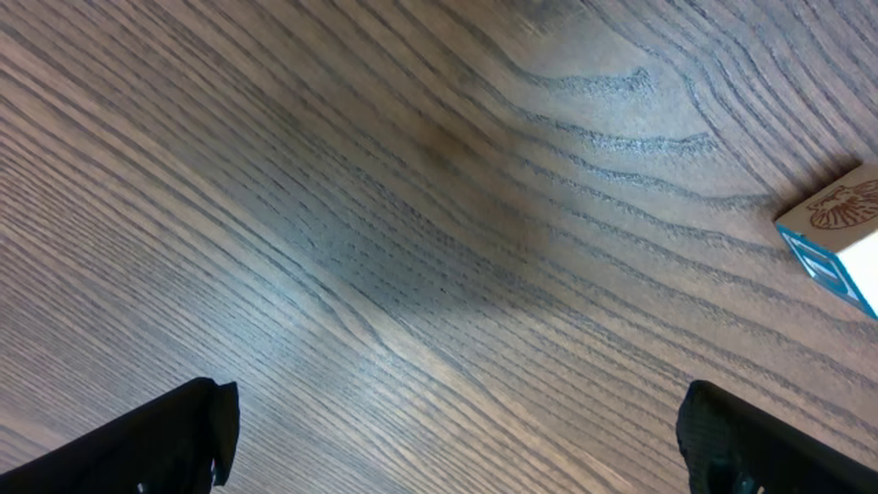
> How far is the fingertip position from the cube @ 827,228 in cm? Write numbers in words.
thirteen centimetres
